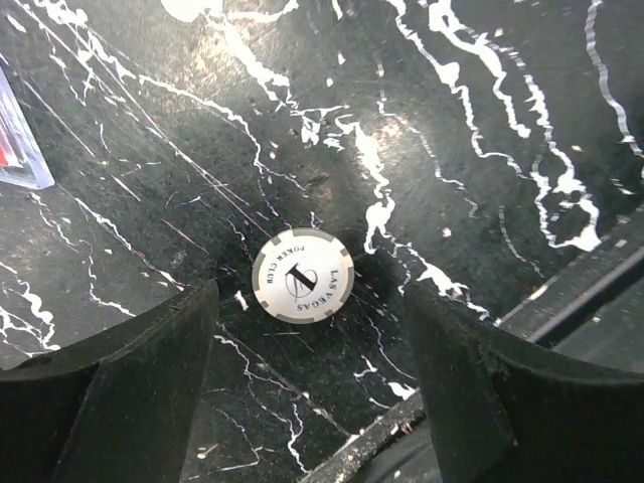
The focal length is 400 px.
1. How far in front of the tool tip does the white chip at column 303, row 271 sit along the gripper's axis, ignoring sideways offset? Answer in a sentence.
The gripper's remaining advance to be level with the white chip at column 303, row 271 is 1.0 centimetres.
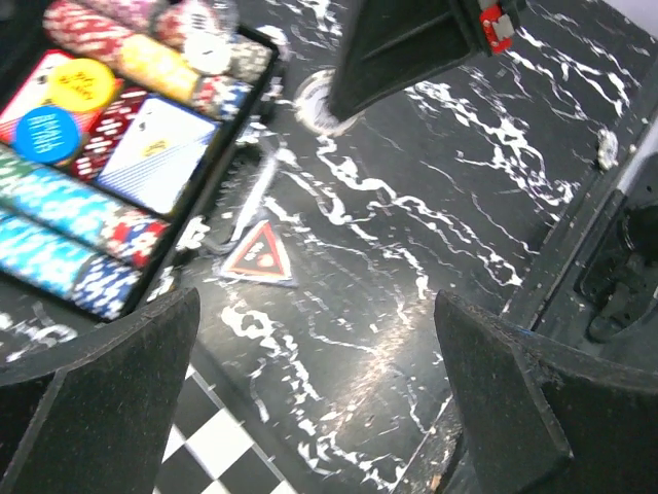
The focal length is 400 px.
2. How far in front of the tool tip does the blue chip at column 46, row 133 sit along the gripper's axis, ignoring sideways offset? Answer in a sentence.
The gripper's remaining advance to be level with the blue chip at column 46, row 133 is 19.9 centimetres.
